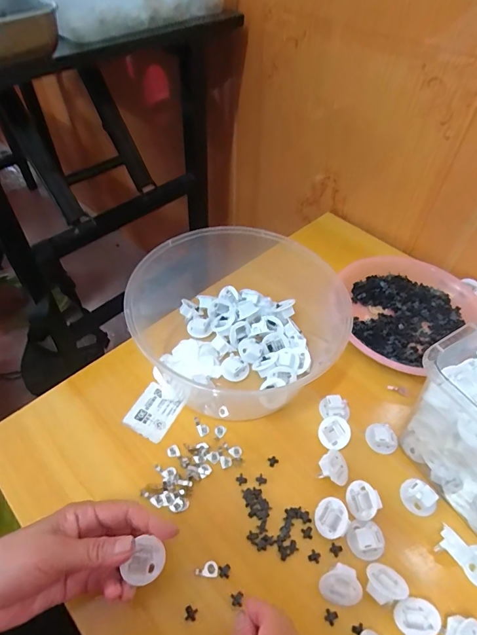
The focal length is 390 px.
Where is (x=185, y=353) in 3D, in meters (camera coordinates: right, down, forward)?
(-0.064, 0.043, 0.467)

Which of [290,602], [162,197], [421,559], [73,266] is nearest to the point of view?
[290,602]

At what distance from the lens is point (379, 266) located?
21.31 inches

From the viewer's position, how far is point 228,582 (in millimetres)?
321

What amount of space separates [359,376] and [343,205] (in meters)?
0.33

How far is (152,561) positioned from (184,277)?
64.9cm

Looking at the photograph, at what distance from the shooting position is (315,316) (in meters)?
0.48

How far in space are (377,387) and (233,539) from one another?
0.23 metres

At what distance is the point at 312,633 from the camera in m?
0.30

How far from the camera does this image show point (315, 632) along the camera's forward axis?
30.3 centimetres

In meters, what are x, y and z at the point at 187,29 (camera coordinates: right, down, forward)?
(-0.067, -0.375, 0.503)

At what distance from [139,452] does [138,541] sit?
0.11 meters

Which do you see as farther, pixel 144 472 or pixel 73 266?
pixel 73 266

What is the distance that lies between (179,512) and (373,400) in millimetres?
245

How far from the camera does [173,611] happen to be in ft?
1.02

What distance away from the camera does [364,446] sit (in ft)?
1.32

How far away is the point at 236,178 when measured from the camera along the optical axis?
865mm

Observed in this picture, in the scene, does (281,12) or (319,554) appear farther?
(281,12)

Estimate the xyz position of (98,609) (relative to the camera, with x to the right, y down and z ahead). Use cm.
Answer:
(-11.1, 23.1, 30.7)

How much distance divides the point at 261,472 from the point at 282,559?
0.243ft

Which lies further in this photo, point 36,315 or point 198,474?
point 36,315

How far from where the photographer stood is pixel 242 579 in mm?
323

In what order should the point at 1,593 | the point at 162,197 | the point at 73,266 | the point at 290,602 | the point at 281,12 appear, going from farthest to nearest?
the point at 73,266, the point at 162,197, the point at 281,12, the point at 290,602, the point at 1,593
